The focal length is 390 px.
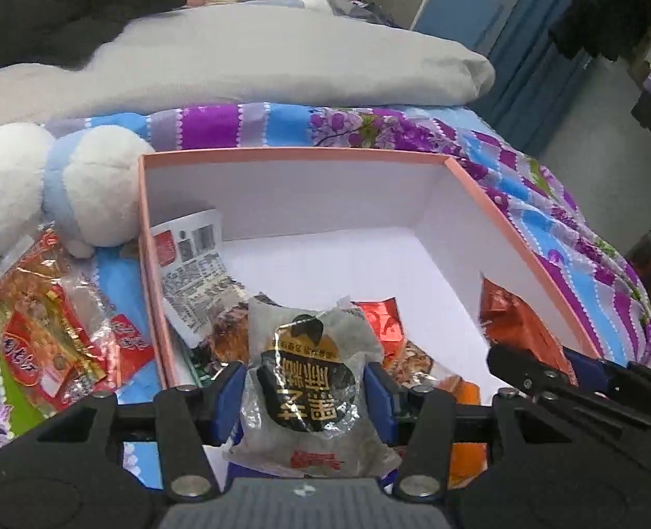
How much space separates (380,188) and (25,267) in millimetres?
370

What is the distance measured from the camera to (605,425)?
0.364 feet

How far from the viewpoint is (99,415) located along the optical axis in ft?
0.251

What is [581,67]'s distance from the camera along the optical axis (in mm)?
1599

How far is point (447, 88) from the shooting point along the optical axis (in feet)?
2.792

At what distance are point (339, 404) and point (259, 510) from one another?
3.45 inches

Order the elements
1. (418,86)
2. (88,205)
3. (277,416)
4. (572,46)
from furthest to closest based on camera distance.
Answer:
(572,46)
(418,86)
(88,205)
(277,416)

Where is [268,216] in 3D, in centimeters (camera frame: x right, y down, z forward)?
(-5.8, -4.9, 39.0)

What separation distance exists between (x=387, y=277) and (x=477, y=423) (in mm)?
347

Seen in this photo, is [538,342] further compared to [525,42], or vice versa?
[525,42]

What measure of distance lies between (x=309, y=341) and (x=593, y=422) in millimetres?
121

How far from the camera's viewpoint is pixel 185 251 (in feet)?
1.041

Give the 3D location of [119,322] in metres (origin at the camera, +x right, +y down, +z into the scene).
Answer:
(-0.173, 0.048, 0.294)

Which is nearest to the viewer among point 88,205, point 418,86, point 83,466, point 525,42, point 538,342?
point 83,466

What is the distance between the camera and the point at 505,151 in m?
0.777

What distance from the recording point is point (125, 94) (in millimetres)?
425

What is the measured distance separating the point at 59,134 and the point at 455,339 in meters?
0.516

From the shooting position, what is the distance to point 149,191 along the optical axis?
0.300 meters

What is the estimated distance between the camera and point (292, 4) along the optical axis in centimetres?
88.0

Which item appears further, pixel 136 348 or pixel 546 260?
pixel 546 260

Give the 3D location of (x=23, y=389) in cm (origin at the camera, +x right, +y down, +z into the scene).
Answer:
(-24.1, 9.8, 22.9)

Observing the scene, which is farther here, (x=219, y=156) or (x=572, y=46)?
(x=572, y=46)

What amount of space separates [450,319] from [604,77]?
2.225 m
